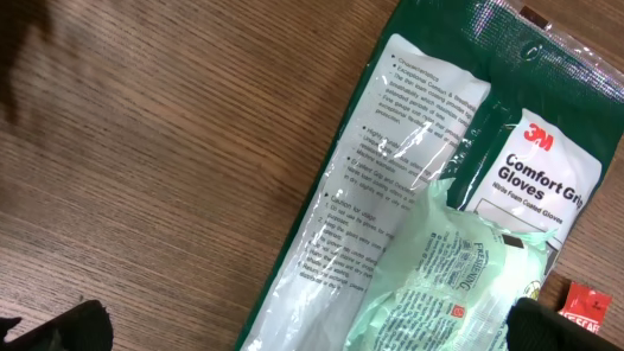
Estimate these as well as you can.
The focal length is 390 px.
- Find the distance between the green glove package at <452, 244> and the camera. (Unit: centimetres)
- 15.0 cm
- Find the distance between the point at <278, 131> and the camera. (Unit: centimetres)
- 17.7 cm
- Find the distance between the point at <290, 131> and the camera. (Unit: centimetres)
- 17.8 cm
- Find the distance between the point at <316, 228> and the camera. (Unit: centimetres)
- 18.1 cm
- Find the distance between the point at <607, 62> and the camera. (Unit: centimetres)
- 19.7 cm
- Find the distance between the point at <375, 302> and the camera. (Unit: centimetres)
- 16.4 cm
